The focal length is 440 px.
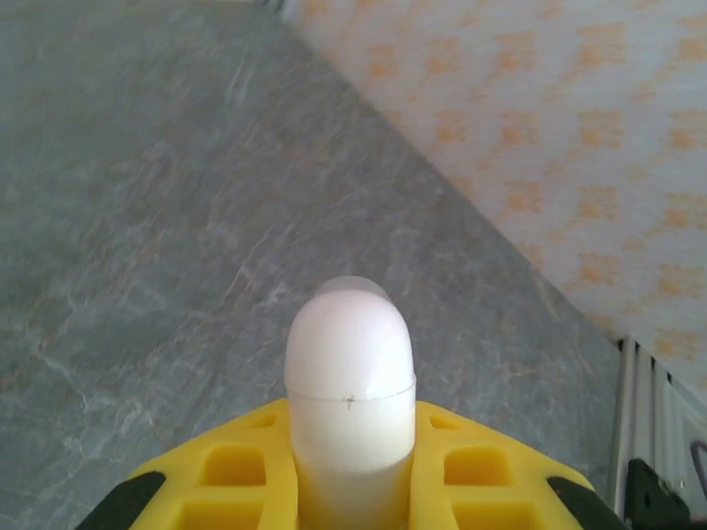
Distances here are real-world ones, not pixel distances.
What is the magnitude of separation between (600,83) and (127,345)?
0.558 metres

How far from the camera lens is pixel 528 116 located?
559 mm

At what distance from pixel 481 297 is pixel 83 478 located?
0.386 metres

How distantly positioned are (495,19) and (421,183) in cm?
22.2

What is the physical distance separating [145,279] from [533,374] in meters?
0.372

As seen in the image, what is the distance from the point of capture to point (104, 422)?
227 millimetres

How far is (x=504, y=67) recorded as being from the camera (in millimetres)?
551

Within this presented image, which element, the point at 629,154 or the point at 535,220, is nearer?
the point at 629,154

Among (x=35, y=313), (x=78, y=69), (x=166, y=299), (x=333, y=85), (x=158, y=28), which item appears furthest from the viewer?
(x=333, y=85)

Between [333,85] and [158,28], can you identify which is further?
[333,85]

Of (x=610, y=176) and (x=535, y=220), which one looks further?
(x=535, y=220)

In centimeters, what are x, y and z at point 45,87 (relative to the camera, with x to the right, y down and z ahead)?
(-23.5, -13.9, 33.5)

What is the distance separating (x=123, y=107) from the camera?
364 mm

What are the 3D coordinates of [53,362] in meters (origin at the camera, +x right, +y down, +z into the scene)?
(-0.158, 0.052, 0.231)

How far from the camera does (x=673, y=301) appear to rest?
55.9 cm

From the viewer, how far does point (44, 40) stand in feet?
1.192

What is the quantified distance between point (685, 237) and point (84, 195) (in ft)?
2.080

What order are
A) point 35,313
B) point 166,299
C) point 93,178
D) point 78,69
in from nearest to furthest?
point 35,313
point 166,299
point 93,178
point 78,69

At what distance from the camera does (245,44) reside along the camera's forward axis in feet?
1.736

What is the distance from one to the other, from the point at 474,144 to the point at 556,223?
0.518ft

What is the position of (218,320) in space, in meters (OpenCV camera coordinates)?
(-0.089, 0.037, 0.296)

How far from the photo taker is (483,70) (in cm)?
56.5

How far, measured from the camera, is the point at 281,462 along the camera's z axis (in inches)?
2.53
